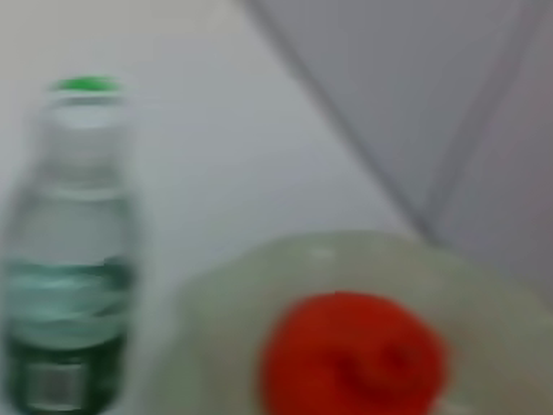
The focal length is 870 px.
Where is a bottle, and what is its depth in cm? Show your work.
Pixel: (68, 269)
Opposite edges: (2, 263), (136, 269)
Apparent size = √((136 − 2)² + (269 − 263)²) = 134 px
Actual size ≈ 5.1 cm
Depth = focal length × actual size ÷ apparent size = 870 × 5.1 ÷ 134 = 33.1 cm
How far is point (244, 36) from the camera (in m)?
0.663
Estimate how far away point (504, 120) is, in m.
0.460
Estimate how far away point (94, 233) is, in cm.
31.8
